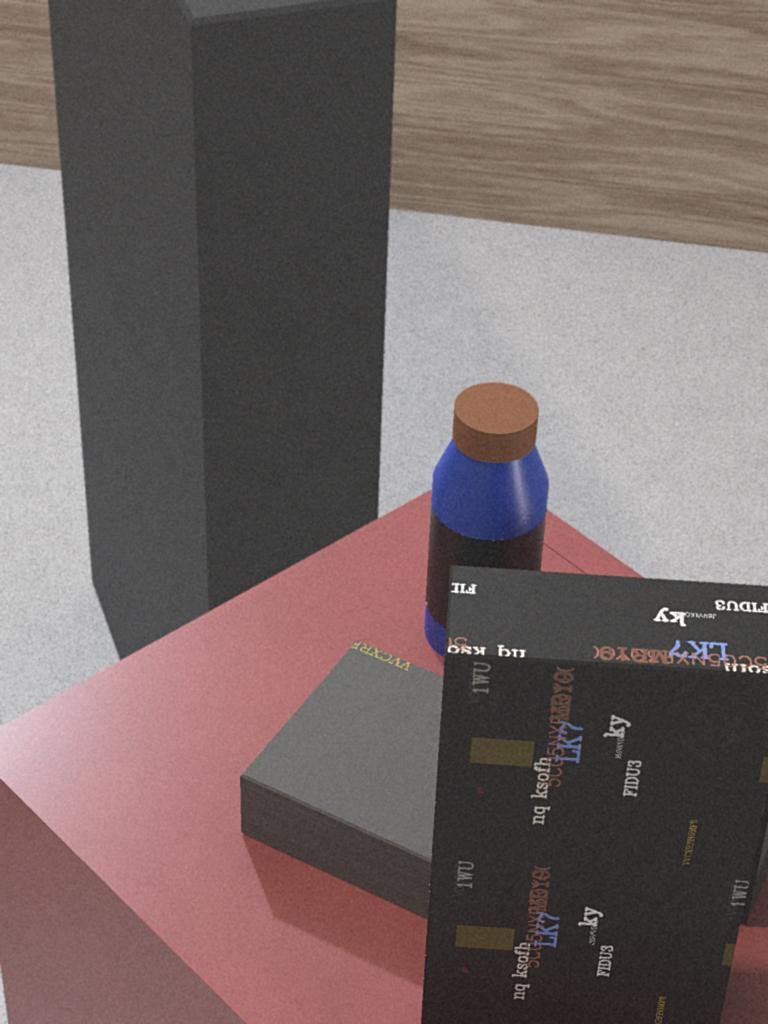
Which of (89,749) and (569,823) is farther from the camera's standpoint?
(89,749)

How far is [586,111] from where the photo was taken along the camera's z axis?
3199mm

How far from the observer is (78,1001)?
2.666 ft

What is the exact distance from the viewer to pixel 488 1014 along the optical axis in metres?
0.686

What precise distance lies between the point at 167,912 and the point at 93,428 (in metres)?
1.738

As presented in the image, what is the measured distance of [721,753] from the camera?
605 mm

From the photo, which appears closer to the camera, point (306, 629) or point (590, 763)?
point (590, 763)

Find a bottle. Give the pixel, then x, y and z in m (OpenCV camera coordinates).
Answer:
(485,494), at (0.036, -0.006, 0.777)

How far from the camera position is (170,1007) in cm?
74.4

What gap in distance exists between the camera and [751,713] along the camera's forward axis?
1.949 ft

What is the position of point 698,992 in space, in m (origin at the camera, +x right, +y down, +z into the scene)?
(0.096, 0.147, 0.672)

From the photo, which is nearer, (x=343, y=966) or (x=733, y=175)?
(x=343, y=966)

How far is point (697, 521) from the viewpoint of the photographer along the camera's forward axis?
2.815m

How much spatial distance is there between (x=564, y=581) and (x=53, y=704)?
265 mm

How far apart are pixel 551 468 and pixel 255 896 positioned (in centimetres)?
217.4

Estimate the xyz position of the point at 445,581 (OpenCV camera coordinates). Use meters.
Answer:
(0.023, 0.026, 0.807)

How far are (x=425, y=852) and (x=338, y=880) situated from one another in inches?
1.69

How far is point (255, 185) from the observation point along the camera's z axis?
5.606ft
